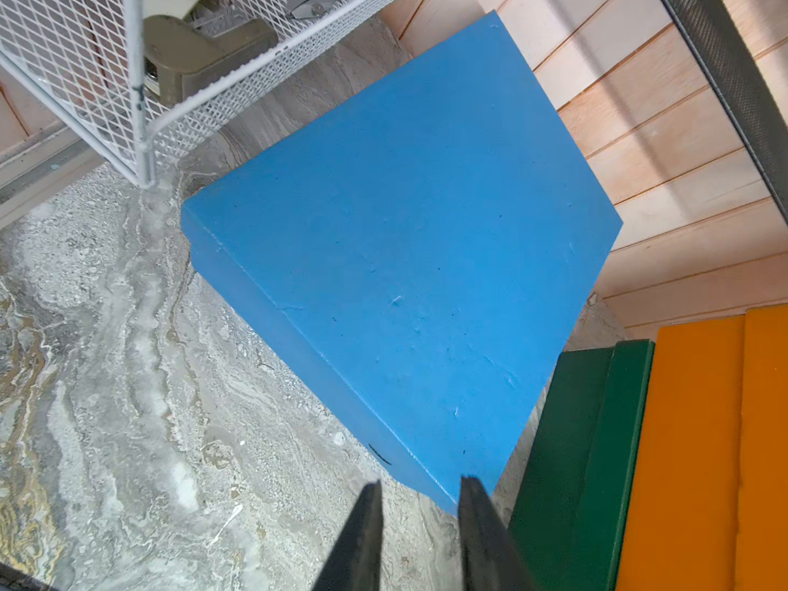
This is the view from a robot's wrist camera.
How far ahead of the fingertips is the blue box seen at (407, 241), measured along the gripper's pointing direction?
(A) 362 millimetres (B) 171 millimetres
(B)
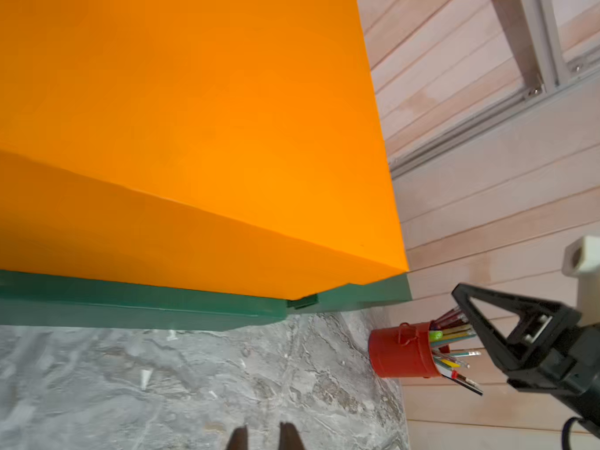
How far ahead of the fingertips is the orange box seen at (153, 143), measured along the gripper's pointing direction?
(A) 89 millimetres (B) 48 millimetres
(B)
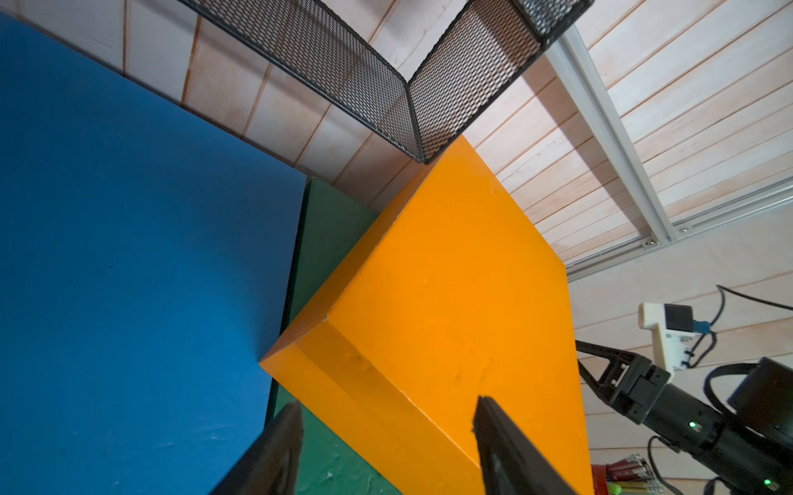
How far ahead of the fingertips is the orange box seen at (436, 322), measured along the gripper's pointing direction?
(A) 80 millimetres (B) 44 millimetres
(A)
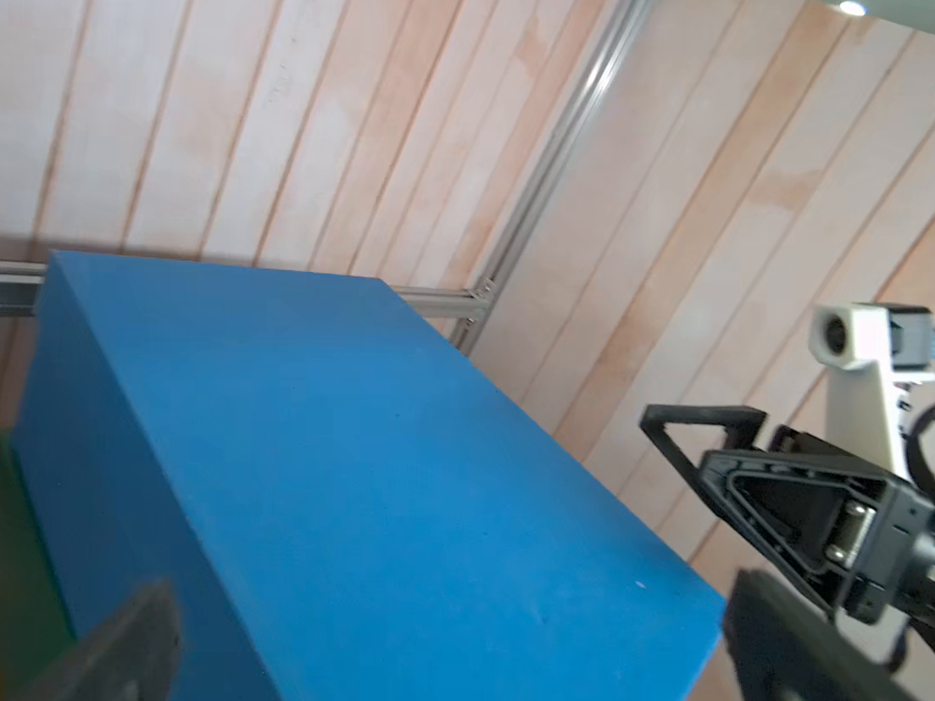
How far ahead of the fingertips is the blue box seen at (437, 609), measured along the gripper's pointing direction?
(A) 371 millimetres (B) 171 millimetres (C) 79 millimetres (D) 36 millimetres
(C)
